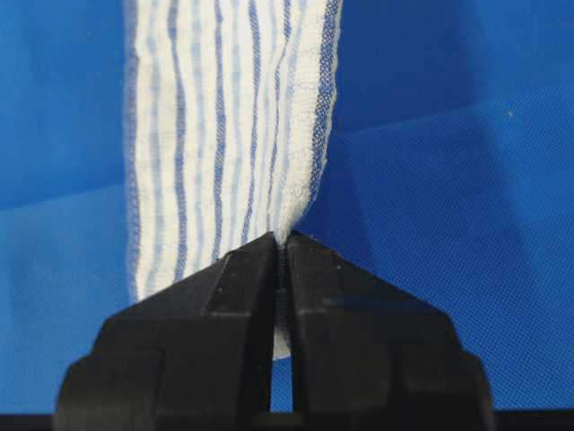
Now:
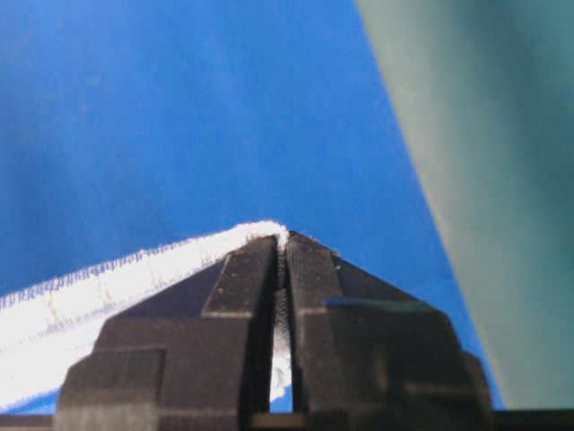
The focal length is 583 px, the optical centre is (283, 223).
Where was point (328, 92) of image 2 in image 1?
out of view
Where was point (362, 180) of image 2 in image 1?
out of view
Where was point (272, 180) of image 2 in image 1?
out of view
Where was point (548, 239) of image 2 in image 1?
out of view
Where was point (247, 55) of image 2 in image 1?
out of view
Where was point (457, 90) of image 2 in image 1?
out of view
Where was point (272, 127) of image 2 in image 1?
out of view
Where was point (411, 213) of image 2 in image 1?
out of view
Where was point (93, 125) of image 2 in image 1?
out of view
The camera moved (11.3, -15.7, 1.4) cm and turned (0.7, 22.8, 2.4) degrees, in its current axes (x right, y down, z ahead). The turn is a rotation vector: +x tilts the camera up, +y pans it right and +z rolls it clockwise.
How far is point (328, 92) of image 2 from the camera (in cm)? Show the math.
Same point in image 1: out of view, so can't triangulate
Depth ~ 35.4 cm
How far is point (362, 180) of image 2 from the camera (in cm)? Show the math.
Same point in image 1: out of view, so can't triangulate
Depth ~ 34.1 cm
